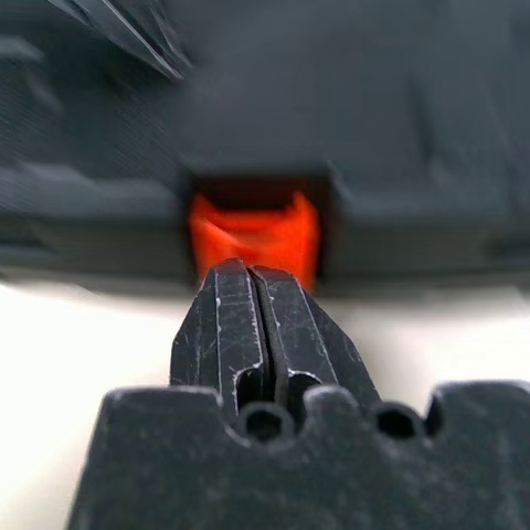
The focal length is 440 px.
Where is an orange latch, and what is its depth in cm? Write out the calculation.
Pixel: (255, 232)
Edges: (189, 226), (320, 243)
Size in the image = √((320 − 189)² + (243 − 226)²) = 132 px
Real size ≈ 3.3 cm
Distance = focal length × real size ÷ size in the image = 440 × 3.3 ÷ 132 = 11.0 cm
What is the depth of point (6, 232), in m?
0.120
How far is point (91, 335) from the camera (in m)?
0.142
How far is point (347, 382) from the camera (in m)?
0.060
